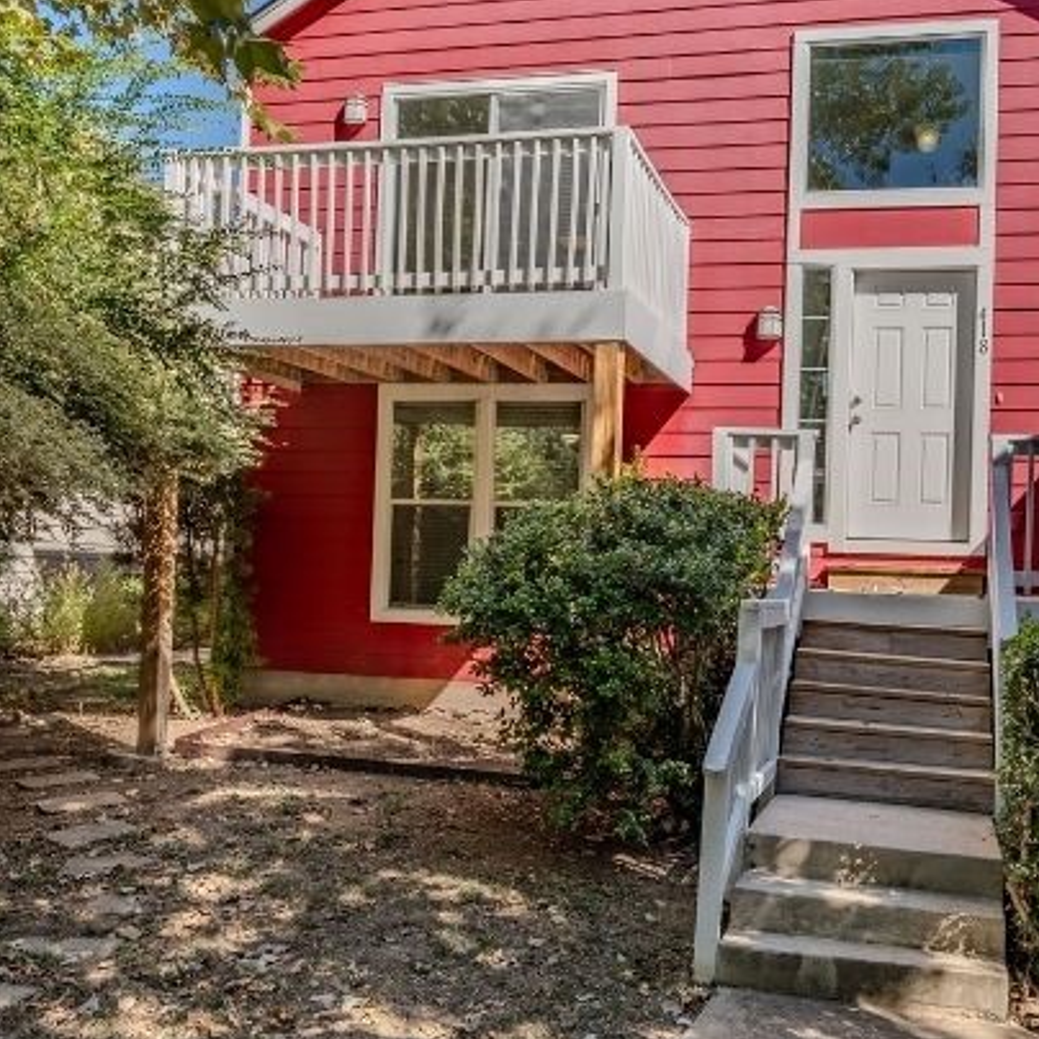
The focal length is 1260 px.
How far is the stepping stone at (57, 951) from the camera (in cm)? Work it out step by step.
Endpoints: (9, 947), (116, 948)
Real size ~ 37.7 cm
Size in the image = sqrt((116 - 9)**2 + (948 - 947)**2) = 107 px
Distance from the camera = focal length * real size / size in the image = 1260 * 37.7 / 107 = 443.9 cm
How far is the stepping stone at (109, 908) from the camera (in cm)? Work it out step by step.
Endpoints: (76, 917), (140, 901)
Real size ~ 25.3 cm
Size in the image = sqrt((140 - 76)**2 + (917 - 901)**2) = 66 px
Distance from the camera = focal length * real size / size in the image = 1260 * 25.3 / 66 = 483.0 cm
